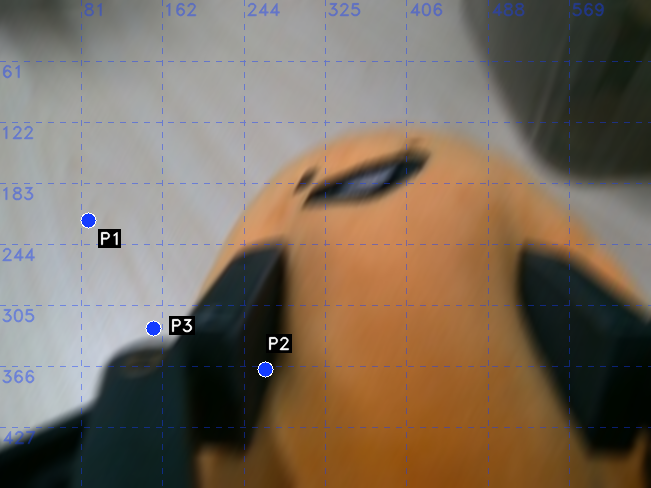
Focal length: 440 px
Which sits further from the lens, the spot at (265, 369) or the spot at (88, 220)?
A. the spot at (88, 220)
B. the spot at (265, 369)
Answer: A
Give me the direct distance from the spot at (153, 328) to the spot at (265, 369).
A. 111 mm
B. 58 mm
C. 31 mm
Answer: A
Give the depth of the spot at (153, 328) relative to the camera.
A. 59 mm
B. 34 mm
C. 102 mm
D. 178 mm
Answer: D
